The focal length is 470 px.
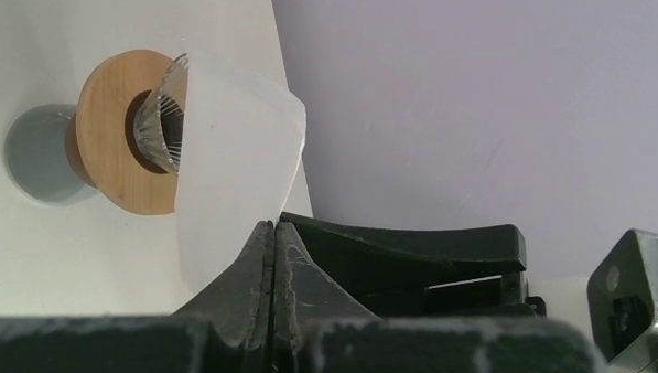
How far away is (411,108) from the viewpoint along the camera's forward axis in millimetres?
764

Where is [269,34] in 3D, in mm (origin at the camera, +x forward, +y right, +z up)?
(733, -95, 239)

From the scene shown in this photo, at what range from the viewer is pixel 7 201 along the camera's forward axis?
362 millimetres

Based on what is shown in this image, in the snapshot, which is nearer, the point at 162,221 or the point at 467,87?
the point at 162,221

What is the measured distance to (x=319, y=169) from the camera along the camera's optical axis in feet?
2.812

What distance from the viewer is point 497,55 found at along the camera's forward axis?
2.283 feet

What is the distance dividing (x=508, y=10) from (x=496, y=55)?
0.062 meters

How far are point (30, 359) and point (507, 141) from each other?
2.457 feet

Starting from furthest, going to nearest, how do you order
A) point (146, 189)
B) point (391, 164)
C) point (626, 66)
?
point (391, 164) → point (626, 66) → point (146, 189)

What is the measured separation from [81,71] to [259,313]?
43.9 cm

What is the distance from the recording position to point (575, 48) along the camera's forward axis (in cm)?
65.7

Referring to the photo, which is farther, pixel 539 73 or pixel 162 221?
pixel 539 73

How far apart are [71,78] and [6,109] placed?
7.2 centimetres

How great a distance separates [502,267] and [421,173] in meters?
0.577

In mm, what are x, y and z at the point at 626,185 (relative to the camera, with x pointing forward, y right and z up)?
(676, 396, 1)

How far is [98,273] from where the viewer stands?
1.427 ft

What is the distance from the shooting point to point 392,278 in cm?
23.4

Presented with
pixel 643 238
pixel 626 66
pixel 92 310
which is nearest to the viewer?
pixel 643 238

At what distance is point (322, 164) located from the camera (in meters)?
0.852

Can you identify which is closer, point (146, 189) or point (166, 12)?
point (146, 189)

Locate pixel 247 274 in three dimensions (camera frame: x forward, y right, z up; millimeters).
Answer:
(99, -17, -18)

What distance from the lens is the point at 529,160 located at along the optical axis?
0.716 meters

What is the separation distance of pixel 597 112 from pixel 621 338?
1.857ft
